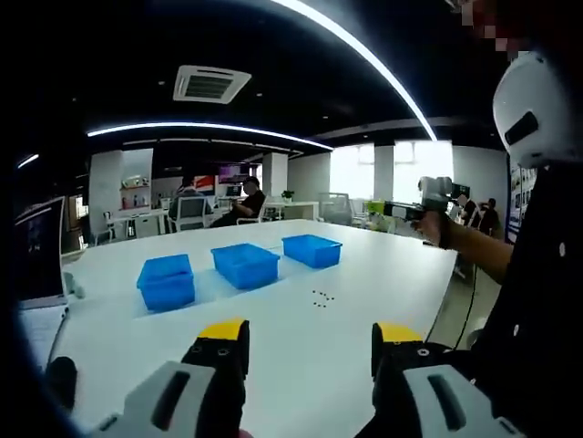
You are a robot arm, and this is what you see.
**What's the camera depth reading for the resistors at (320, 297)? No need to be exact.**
0.4 m

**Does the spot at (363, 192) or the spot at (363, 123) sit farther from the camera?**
The spot at (363, 192)

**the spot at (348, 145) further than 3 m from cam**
Yes

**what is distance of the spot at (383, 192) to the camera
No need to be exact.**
4.6 m

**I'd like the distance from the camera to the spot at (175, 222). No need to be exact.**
2.2 m

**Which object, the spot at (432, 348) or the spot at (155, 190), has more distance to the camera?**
The spot at (155, 190)

